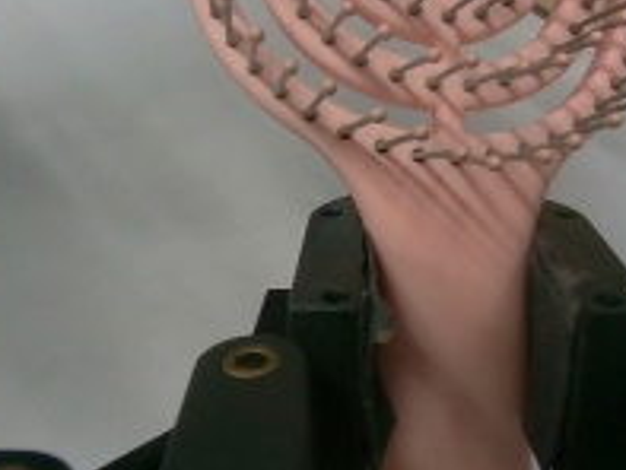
depth to the point at [548, 58]: 3 inches.
distance camera to the point at [532, 290]: 3 inches.
depth reading for the point at [557, 328]: 3 inches.
spatial distance the point at [586, 293] to the point at [322, 309]: 1 inch.
